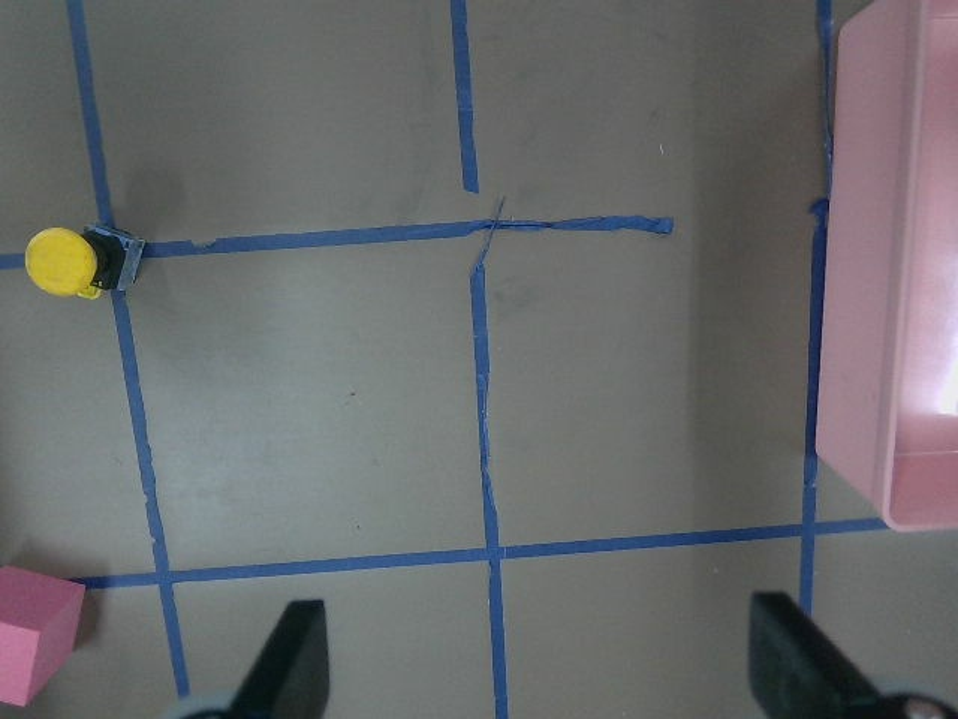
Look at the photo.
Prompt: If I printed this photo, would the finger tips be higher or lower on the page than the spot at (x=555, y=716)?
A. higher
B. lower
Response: A

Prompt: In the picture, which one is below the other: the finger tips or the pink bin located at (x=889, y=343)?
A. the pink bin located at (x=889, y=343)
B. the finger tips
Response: B

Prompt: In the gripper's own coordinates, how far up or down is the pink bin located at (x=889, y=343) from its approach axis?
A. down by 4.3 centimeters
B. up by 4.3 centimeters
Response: B

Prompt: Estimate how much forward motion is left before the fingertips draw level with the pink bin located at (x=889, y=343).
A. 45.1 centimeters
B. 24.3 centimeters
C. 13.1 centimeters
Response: B

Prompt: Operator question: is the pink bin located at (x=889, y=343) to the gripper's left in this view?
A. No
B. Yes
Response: A

